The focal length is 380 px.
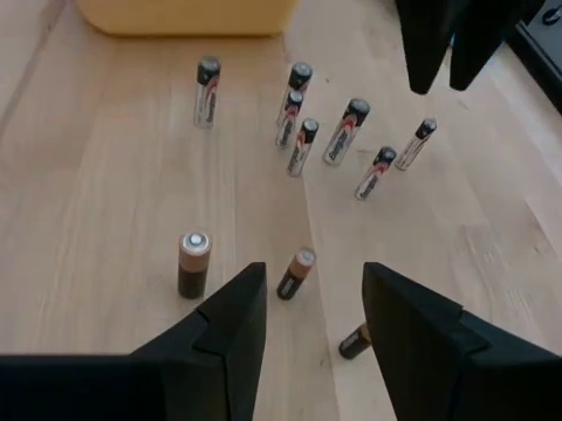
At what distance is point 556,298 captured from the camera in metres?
0.248

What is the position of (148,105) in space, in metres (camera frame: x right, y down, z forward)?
(-0.093, -0.073, 0.266)

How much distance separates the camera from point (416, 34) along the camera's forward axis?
223mm

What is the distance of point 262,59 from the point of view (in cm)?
33.3

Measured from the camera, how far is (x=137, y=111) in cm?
26.1

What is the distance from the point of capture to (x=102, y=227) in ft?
0.671

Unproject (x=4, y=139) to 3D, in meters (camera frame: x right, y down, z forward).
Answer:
(-0.163, -0.042, 0.222)

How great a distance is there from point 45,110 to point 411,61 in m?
0.234

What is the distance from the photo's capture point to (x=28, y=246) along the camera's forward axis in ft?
0.621

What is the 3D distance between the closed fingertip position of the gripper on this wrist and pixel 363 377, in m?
0.107

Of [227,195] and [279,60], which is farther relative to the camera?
[279,60]

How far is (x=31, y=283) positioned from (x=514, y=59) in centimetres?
52.7

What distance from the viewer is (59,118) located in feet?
0.791

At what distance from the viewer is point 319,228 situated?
9.33 inches

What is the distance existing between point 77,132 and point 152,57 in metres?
0.097

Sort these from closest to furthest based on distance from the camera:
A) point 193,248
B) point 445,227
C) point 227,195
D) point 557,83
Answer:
point 193,248, point 227,195, point 445,227, point 557,83

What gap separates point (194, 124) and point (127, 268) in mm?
116

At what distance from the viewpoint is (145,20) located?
0.296 meters

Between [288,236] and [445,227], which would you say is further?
[445,227]

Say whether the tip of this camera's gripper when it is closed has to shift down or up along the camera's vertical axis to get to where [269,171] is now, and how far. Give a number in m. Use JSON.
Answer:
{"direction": "up", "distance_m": 0.046}

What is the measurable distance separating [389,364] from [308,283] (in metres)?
0.128

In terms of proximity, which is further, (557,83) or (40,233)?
(557,83)

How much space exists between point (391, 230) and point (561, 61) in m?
3.085

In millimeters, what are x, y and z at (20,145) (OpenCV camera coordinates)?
(-154, -38, 223)

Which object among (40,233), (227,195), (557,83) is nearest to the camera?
(40,233)

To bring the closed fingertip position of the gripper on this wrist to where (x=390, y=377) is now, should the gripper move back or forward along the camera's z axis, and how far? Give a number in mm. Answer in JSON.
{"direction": "back", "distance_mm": 24}

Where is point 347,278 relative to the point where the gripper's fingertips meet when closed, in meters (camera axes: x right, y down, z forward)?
(0.028, 0.020, 0.111)
